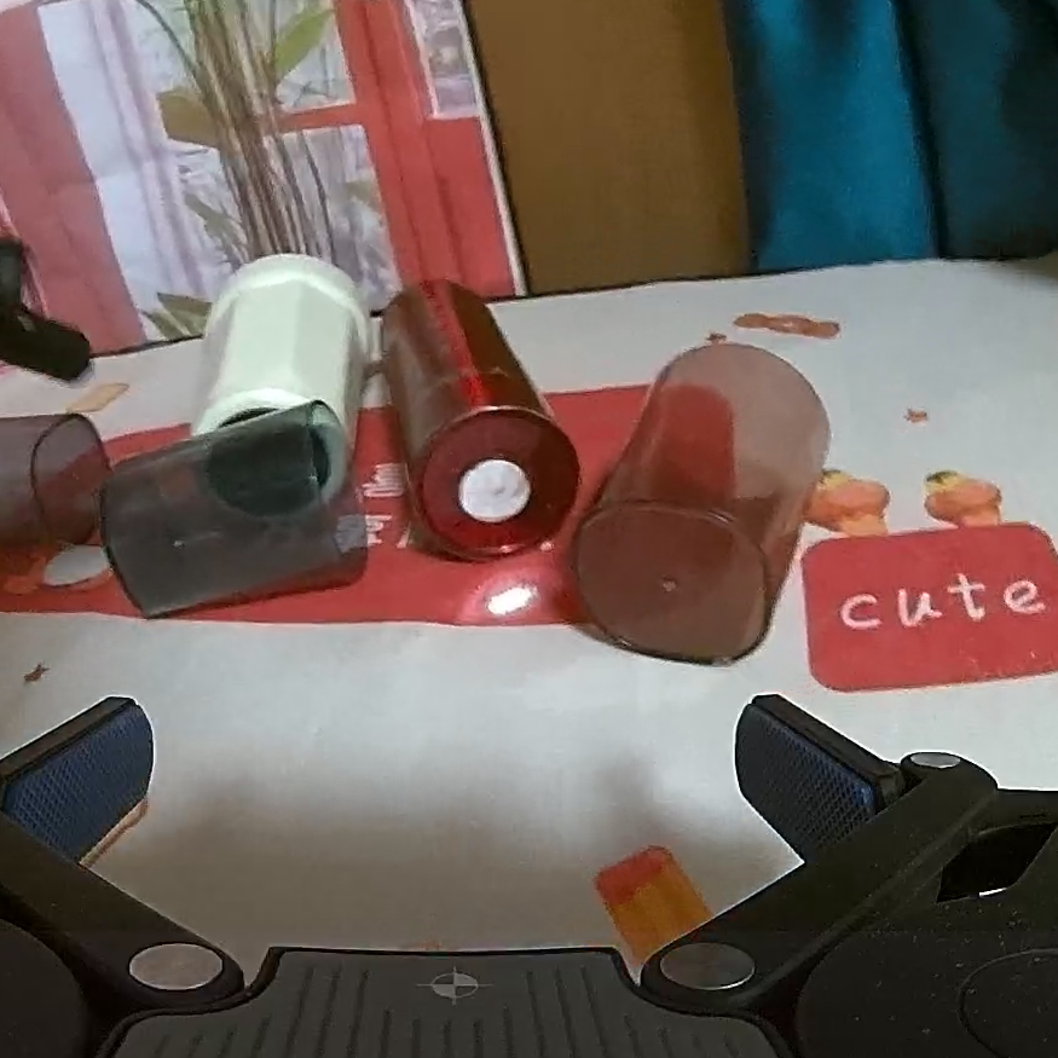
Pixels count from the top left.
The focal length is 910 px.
Prompt: From this photo, how wide is the reddish translucent cup seen at [683, 553]?
Response: 60 millimetres

